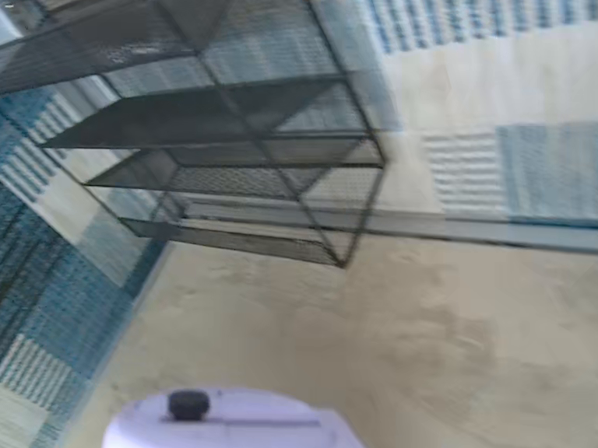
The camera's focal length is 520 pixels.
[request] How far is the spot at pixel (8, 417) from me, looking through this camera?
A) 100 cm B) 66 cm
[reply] B)
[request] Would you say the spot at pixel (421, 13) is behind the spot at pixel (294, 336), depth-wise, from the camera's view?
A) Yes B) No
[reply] B)
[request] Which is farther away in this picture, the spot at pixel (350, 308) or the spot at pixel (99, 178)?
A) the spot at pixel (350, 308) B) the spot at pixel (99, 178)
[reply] B)
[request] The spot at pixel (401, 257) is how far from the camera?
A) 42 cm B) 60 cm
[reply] B)
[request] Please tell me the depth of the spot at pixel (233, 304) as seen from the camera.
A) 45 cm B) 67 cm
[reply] B)
